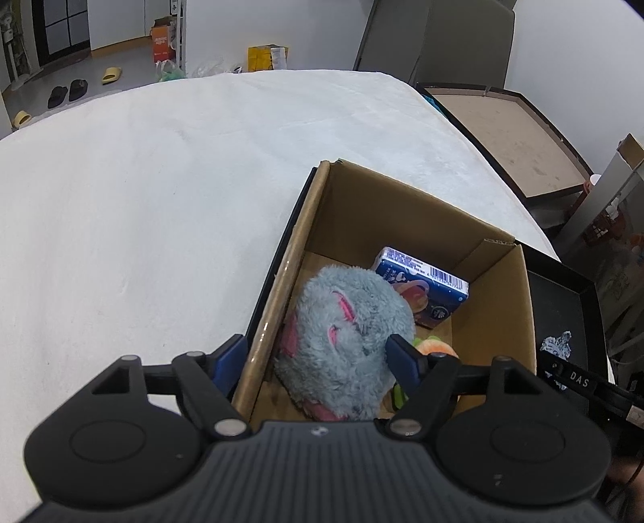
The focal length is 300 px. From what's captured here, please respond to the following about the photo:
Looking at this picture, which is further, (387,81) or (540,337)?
(387,81)

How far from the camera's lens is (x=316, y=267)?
228mm

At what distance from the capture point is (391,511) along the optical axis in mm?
36

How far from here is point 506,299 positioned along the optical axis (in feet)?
0.557

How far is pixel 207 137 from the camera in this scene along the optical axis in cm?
32.1

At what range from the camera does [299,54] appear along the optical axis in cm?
114.3

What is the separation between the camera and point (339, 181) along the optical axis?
0.592 feet

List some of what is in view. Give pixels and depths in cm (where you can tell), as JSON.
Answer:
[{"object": "orange-green soft toy", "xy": [435, 350]}, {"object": "blue carton", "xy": [423, 290], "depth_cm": 19.0}, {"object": "brown cardboard box", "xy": [403, 209], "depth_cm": 18.7}, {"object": "framed board", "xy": [503, 129], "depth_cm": 51.0}, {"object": "white cloth", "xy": [141, 193], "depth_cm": 25.9}]

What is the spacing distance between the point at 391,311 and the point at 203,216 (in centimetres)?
18.9

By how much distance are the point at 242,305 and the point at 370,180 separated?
0.128 metres

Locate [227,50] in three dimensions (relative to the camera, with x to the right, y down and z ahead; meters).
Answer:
(-0.397, -0.946, 1.005)

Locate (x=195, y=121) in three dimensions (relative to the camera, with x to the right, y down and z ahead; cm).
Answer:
(-16.2, -19.3, 33.7)

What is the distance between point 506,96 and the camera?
22.86 inches

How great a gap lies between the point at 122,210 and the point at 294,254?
0.217m

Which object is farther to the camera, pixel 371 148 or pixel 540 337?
pixel 371 148

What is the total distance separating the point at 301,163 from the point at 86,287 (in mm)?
252

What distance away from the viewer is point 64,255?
204mm

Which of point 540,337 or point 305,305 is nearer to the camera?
point 305,305
